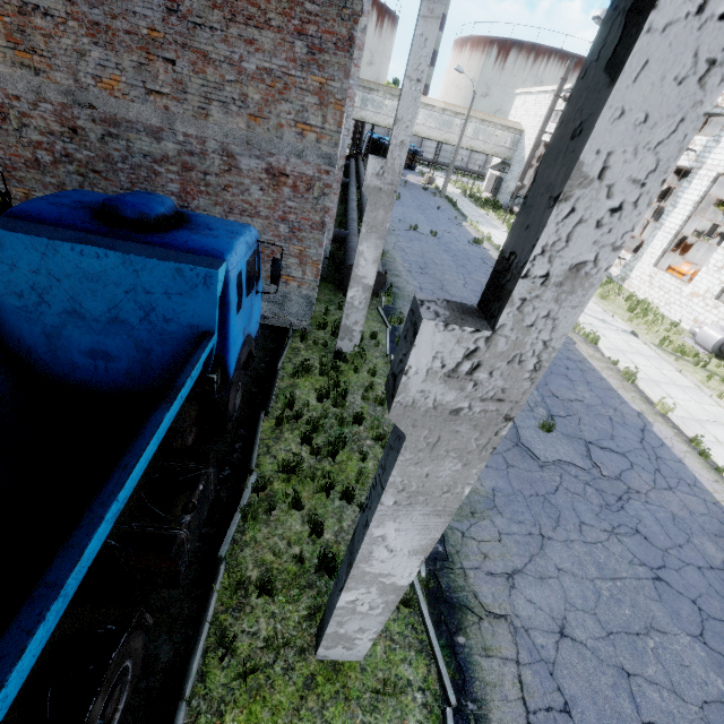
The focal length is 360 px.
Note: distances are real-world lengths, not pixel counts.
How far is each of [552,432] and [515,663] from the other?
5679mm

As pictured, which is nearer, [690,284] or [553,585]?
[553,585]

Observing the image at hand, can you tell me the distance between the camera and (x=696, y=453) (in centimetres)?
1000

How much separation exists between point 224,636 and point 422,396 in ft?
13.5

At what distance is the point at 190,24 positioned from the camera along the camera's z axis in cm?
683

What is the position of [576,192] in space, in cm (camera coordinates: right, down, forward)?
(86, -68, 146)

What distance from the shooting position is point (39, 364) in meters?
4.62

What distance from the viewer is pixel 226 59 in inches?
281

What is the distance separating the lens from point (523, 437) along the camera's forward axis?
8789 mm

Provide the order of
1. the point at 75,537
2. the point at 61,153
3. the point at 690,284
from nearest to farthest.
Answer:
1. the point at 75,537
2. the point at 61,153
3. the point at 690,284

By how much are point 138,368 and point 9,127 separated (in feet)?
24.5

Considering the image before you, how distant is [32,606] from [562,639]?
21.2 feet

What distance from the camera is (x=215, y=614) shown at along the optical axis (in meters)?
4.68

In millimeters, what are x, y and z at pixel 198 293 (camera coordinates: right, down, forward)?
(-1963, -822, 4348)

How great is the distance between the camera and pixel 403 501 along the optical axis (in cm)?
265

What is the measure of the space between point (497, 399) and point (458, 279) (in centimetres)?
1640

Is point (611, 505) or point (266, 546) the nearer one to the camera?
point (266, 546)

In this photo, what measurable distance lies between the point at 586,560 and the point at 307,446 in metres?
5.52

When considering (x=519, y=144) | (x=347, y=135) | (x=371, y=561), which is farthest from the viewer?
(x=519, y=144)

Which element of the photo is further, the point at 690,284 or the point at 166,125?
the point at 690,284

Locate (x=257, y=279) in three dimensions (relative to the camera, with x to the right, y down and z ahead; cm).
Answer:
(-199, -156, 688)

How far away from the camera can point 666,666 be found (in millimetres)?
5355

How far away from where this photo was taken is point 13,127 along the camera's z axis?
25.2 ft
